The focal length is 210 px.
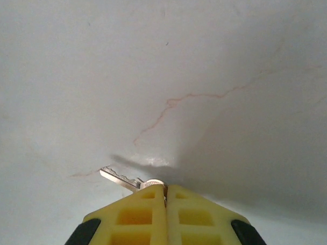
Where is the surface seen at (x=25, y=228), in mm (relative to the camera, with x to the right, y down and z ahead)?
(-114, 87, 173)

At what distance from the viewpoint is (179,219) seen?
2.60 inches

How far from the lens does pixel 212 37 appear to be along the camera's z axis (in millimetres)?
76

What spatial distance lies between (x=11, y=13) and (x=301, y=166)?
155 mm

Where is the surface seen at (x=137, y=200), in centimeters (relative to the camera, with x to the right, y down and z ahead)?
(-0.9, 2.8, 7.6)

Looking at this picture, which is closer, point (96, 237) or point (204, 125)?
point (96, 237)

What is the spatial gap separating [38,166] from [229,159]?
12.5cm

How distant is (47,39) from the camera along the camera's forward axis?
0.106 meters

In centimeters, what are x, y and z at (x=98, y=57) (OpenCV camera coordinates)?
(-3.0, -3.0, 9.7)

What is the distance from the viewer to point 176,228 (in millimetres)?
60

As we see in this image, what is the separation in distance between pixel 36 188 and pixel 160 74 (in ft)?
0.421

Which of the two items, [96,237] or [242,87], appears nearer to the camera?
[96,237]

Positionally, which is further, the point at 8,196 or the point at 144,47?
the point at 8,196

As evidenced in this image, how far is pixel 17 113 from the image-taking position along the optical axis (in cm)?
13.3

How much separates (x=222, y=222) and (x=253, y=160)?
0.102 ft

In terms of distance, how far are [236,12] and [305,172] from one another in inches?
2.45

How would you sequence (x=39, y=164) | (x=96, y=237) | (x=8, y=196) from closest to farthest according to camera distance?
(x=96, y=237) < (x=39, y=164) < (x=8, y=196)

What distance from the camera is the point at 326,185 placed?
7.5 cm

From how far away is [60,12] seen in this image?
0.322 feet

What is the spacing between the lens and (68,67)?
0.106 m

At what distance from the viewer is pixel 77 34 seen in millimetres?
98

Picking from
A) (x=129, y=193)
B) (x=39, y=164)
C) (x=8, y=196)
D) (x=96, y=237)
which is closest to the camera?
(x=96, y=237)

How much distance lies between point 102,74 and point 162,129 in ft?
0.126
